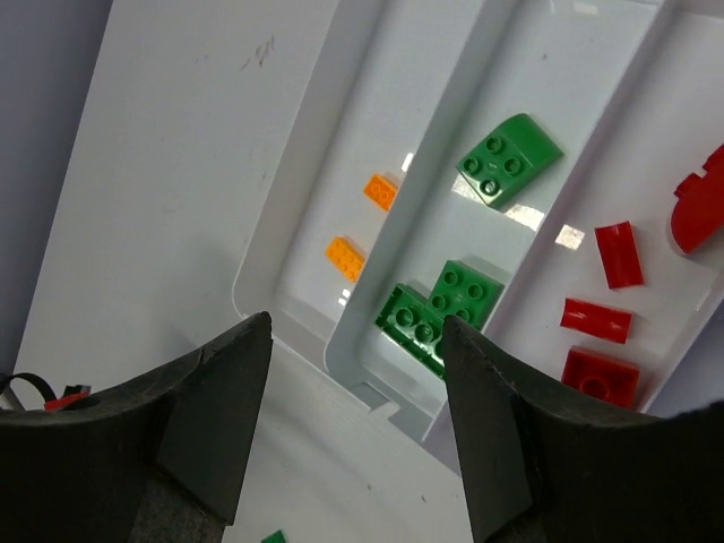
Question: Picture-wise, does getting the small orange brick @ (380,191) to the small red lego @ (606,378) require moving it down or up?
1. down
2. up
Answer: 1.

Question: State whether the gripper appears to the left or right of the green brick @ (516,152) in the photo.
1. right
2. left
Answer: 2.

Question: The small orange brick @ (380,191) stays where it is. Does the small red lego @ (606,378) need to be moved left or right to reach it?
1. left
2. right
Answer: 1.

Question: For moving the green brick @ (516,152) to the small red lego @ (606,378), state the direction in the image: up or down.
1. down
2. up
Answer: 1.

